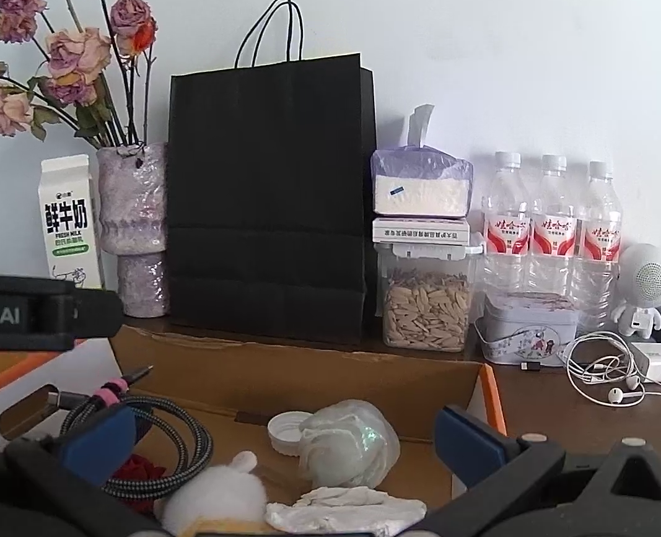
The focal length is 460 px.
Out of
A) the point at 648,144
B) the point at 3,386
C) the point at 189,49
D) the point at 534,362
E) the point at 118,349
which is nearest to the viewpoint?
the point at 3,386

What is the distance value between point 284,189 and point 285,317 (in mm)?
152

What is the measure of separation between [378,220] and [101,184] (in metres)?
0.38

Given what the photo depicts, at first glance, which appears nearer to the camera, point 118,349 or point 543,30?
point 118,349

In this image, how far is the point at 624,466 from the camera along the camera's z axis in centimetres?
7.1

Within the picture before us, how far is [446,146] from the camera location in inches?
22.52

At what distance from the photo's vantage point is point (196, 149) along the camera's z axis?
1.780 feet

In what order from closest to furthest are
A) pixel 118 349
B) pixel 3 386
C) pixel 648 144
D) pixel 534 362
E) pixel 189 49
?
1. pixel 3 386
2. pixel 118 349
3. pixel 534 362
4. pixel 648 144
5. pixel 189 49

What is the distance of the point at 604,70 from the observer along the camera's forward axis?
49.6 centimetres

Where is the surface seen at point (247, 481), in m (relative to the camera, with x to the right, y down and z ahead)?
(-0.042, 0.112, 0.221)

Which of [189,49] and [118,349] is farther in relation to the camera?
[189,49]

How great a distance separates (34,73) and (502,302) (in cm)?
88.0

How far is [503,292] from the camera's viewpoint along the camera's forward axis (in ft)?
1.72

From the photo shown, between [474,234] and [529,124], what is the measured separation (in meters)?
0.17

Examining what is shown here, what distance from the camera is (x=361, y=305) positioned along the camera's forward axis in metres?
0.52

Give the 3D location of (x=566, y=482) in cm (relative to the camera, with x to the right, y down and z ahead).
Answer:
(4.8, 4.1, 7.6)

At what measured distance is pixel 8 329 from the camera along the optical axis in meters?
0.10

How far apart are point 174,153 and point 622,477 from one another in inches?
22.57

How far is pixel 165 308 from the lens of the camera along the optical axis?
61.9cm

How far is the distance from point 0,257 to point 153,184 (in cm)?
54.6

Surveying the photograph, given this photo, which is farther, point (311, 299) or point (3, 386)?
point (311, 299)

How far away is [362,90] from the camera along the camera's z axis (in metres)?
0.47

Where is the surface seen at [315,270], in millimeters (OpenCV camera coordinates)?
(-18, 2, 527)
